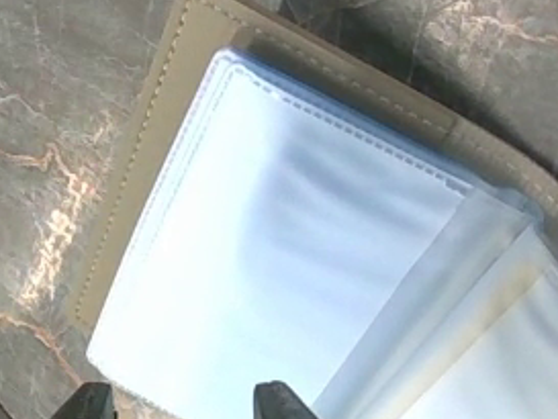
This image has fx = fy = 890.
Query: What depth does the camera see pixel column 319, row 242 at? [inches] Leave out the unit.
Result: 7.1
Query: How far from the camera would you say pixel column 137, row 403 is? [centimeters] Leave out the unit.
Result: 26.6
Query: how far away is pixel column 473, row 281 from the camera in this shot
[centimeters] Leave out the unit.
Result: 17.3
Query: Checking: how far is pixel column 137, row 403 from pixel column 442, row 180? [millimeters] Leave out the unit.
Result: 138
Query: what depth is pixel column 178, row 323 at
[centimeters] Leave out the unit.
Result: 20.2
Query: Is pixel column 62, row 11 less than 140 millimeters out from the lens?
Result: No
